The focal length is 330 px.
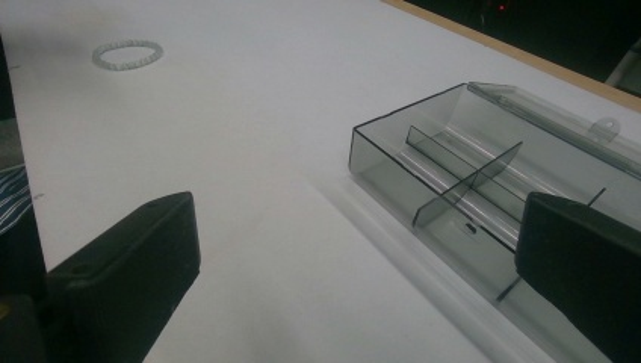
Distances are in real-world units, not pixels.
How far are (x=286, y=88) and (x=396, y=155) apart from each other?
0.136 metres

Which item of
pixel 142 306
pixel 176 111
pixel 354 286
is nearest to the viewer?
pixel 142 306

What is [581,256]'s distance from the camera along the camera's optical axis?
0.229ft

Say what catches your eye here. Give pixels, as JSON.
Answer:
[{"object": "bracelet", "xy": [129, 56]}]

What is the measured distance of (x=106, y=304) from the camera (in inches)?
2.17

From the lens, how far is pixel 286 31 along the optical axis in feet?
1.412

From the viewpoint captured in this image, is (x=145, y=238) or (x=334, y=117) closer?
(x=145, y=238)

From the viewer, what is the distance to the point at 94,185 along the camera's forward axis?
216 millimetres

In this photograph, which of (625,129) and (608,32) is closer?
(625,129)

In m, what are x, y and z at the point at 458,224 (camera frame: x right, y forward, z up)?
(0.071, 0.168, -0.022)

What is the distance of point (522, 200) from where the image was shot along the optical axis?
233 millimetres

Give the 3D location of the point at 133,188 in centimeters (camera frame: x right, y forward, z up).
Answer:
(-12.3, 21.7, -0.5)

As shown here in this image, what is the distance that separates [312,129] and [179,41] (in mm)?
227

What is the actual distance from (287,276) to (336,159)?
105 mm

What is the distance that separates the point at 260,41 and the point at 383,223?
296 mm

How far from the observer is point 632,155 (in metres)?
0.283

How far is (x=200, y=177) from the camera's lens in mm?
229

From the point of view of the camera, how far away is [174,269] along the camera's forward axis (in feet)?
0.248
